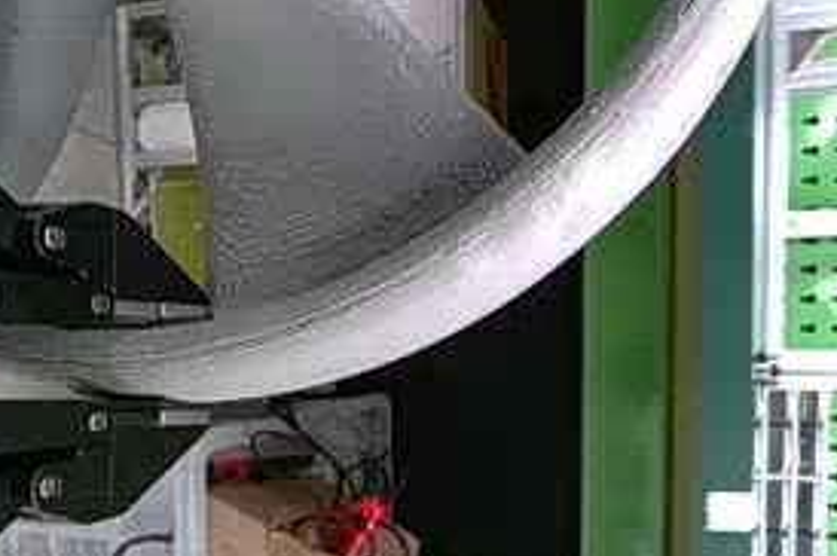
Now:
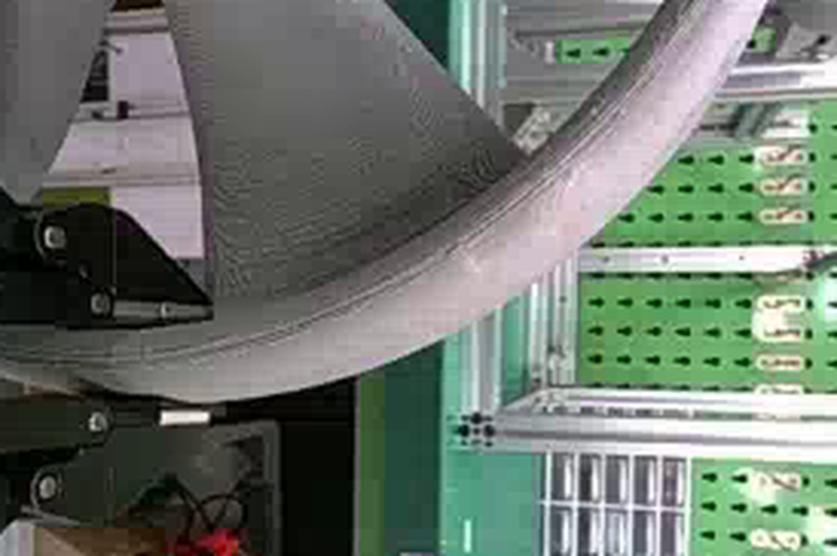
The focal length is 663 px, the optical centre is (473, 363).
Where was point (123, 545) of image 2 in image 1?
[282, 509]
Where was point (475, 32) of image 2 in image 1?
out of view
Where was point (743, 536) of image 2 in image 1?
out of view
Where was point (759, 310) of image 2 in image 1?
out of view
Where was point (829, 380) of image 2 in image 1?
out of view
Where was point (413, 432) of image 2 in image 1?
[724, 369]
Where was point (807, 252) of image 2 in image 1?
out of view
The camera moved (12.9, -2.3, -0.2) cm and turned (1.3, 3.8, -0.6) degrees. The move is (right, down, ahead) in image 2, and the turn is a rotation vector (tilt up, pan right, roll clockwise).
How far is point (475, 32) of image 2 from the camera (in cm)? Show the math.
Same point in image 1: out of view, so can't triangulate
Depth ≈ 35.5 cm
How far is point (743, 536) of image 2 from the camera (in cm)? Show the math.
Same point in image 1: out of view, so can't triangulate
Depth ≈ 112.8 cm
